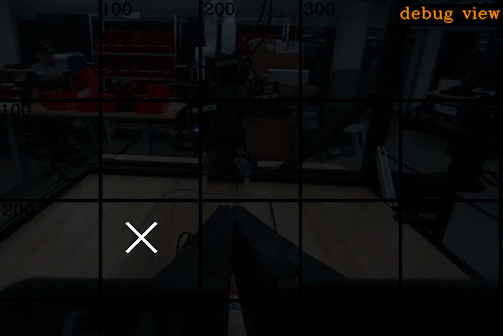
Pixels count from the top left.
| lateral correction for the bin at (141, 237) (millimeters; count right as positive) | -126 |
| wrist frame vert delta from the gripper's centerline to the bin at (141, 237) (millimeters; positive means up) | -229 |
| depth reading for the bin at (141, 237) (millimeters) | 518 |
